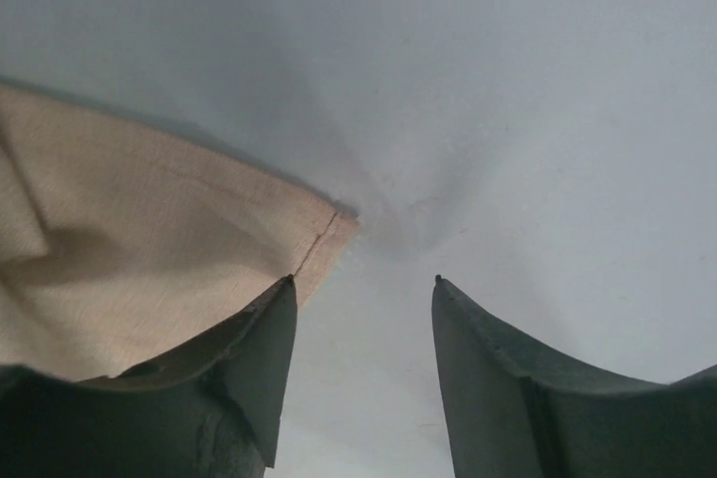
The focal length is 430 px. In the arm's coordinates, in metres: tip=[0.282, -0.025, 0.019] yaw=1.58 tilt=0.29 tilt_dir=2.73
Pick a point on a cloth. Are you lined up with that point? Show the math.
Cloth: pixel (119, 234)
Spot straight below the gripper: (359, 265)
Gap right in the image ~ -0.077 m
Gap up in the image ~ 0.023 m
Image right, in the arm's axes = (cos(yaw), sin(yaw)) = (cos(1.58), sin(1.58)) = (-0.009, 1.000)
Image up, in the arm's axes = (-sin(yaw), cos(yaw)) = (-1.000, -0.009)
Move = gap right * image right + gap up * image up = -0.077 * (-0.009, 1.000) + 0.023 * (-1.000, -0.009) = (-0.022, -0.077) m
Goal = tip + move = (0.282, -0.025) + (-0.022, -0.077) = (0.260, -0.102) m
Length of the move = sqrt((-0.022)**2 + (-0.077)**2) = 0.080 m
Lined up (within 0.02 m)? 0.080 >= 0.02, so no
